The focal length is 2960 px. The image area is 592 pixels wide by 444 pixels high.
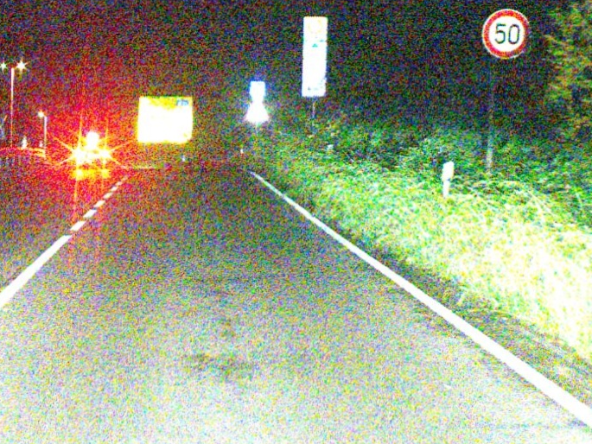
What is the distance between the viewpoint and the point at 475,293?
85.6 ft

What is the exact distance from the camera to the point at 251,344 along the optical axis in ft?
66.7

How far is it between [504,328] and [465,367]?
3.03 m

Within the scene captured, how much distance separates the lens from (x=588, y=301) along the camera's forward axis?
1979cm

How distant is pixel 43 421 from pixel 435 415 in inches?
79.4

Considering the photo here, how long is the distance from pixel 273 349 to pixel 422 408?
4073 millimetres

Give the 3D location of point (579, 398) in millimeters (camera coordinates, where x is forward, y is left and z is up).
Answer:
(16423, -1563, -967)

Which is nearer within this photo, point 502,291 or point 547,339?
point 547,339

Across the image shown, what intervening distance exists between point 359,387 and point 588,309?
3.28 m

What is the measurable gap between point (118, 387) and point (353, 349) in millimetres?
3352

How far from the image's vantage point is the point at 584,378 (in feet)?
57.5

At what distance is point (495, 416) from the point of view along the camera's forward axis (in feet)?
50.2

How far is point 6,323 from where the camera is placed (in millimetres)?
22269

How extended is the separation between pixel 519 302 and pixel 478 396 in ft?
23.4

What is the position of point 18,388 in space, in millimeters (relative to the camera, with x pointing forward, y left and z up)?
(16757, 1570, -933)

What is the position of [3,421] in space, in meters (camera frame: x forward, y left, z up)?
(15.16, 1.50, -1.01)

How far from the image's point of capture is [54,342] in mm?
20353

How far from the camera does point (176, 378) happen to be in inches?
689

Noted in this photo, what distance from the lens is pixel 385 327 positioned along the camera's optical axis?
21603 millimetres
